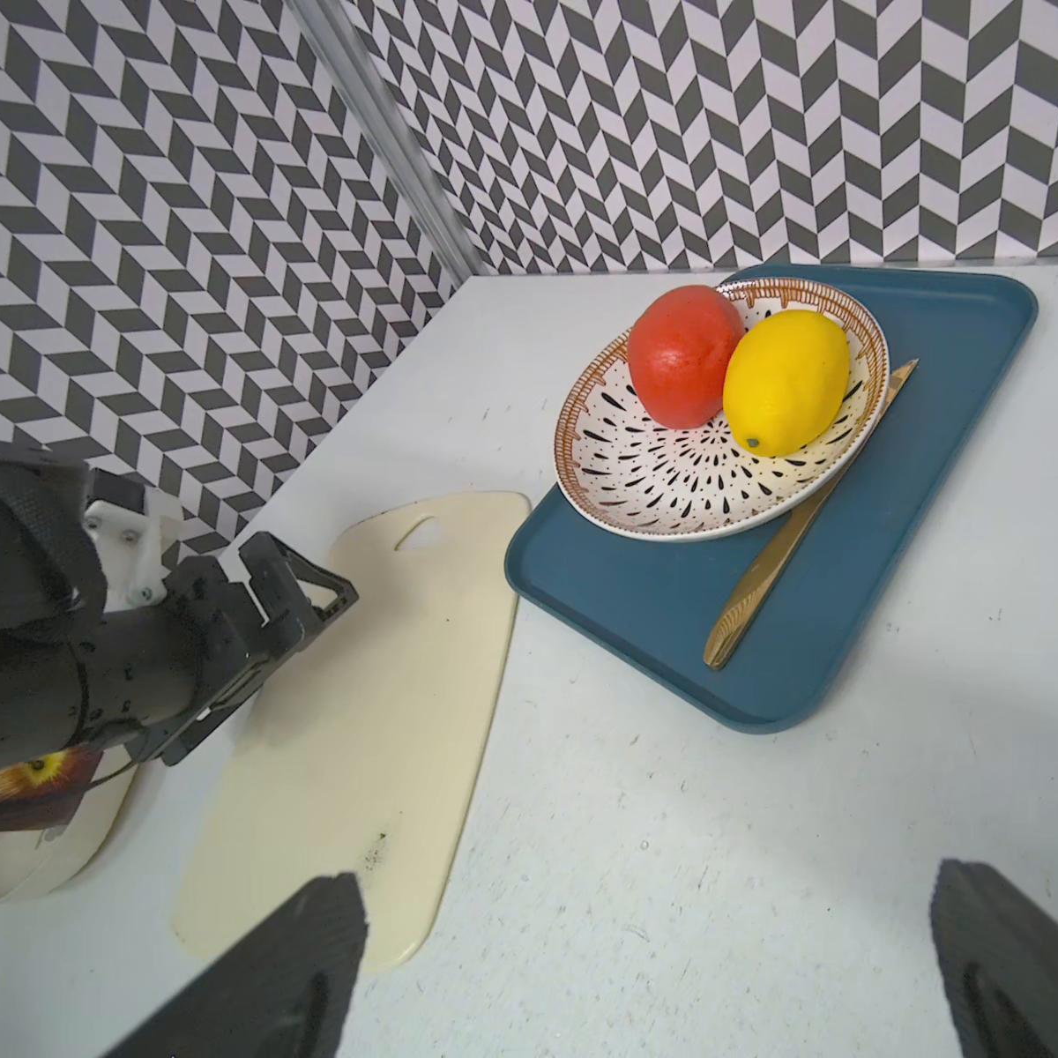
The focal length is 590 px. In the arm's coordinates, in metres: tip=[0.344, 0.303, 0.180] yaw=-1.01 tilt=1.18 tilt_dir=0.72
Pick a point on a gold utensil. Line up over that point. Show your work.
Gold utensil: pixel (795, 539)
Going straight down, the gripper lands at: (748, 981)
Offset right in the picture ≈ 0.056 m
Offset up in the picture ≈ 0.172 m
Picture right, in the arm's axes = (cos(yaw), sin(yaw)) = (cos(-1.01), sin(-1.01)) = (0.532, -0.847)
Picture up, in the arm's axes = (-sin(yaw), cos(yaw)) = (0.847, 0.532)
Move = offset right · picture right + offset up · picture up = 0.056 · (0.532, -0.847) + 0.172 · (0.847, 0.532) = (0.175, 0.044) m
Goal = tip + move = (0.344, 0.303) + (0.175, 0.044) = (0.519, 0.347) m
Distance to move = √(0.175² + 0.044²) = 0.180 m
Lined up before moving (within 0.02 m)? 0.180 ≥ 0.02, so no
